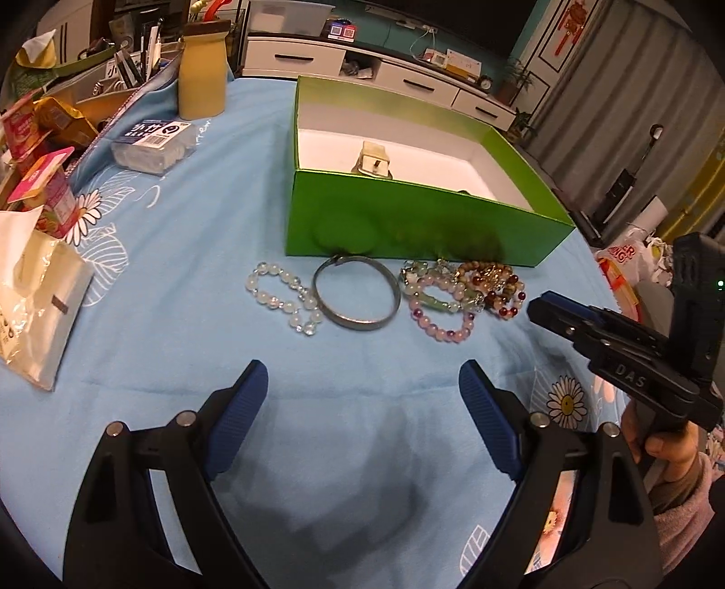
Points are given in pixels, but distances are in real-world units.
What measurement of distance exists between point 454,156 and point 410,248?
0.247m

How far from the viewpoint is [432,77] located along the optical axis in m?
1.433

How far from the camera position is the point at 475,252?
9.06 inches

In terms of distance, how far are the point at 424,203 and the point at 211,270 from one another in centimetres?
14.7

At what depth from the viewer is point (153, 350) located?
126 mm

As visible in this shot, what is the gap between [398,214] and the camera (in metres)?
0.175

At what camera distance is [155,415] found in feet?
0.354

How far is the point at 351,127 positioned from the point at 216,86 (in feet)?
0.627

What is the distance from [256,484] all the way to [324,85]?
1.165ft

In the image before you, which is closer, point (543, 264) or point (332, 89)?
point (332, 89)

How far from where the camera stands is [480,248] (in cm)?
22.6

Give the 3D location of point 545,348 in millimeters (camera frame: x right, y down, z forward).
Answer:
(172, 57, 216)

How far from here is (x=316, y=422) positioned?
0.448ft

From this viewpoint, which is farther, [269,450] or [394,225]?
[394,225]

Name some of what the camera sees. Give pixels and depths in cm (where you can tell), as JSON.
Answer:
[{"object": "brown-and-red bead bracelet", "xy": [494, 295]}, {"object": "green box", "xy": [408, 227], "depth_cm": 18.8}, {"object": "pink bead bracelet", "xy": [435, 333]}, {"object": "labelled plastic case", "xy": [152, 143], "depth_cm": 17.7}, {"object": "metal bangle", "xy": [358, 324]}, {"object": "clear bead bracelet", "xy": [309, 301]}]

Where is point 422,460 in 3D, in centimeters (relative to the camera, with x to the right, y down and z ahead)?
(3.5, 10.2, 13.9)

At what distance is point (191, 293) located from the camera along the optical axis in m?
0.153

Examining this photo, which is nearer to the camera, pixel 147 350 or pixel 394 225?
pixel 147 350
